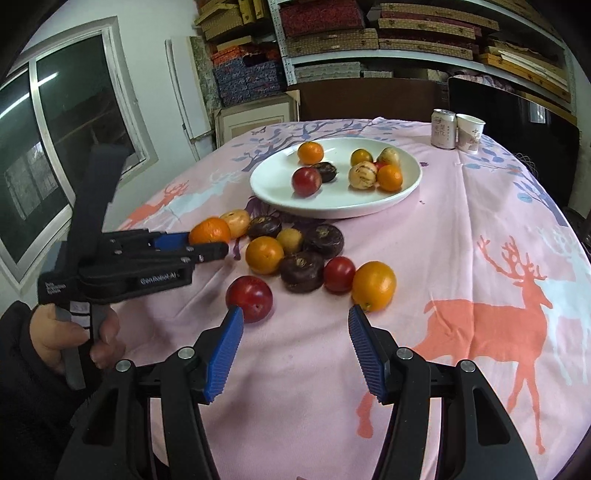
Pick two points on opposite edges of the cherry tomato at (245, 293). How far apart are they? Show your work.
True size ≈ 3.9 cm
Edge pixels: (232, 282), (268, 314)
Apparent size = √((268 - 232)² + (314 - 282)²) = 48 px
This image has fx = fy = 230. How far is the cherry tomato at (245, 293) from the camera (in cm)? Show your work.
Distance = focal length · true size / apparent size = 230 · 3.9 / 48 = 18.7 cm
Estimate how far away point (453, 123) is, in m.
0.36
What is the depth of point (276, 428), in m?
0.11
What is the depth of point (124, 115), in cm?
88.7
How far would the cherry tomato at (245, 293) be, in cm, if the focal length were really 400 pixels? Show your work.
Distance = focal length · true size / apparent size = 400 · 3.9 / 48 = 32.5 cm
